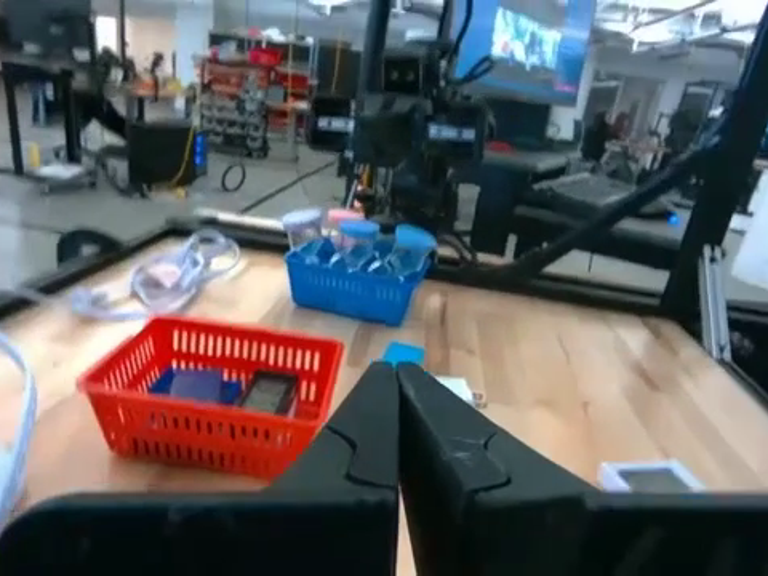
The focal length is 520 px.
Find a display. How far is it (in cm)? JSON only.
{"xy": [530, 32], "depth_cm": 115.2}
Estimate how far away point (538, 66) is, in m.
1.213
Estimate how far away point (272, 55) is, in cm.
475.6
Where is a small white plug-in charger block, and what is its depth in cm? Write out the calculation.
Position in the image: (661, 477)
Endpoints: (599, 476), (695, 476)
Span in the image = 695 − 599 = 96 px
True span ≈ 7.0 cm
Depth = focal length × true span ÷ span in the image = 520 × 7.0 ÷ 96 = 37.9 cm
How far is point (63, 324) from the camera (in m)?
0.489
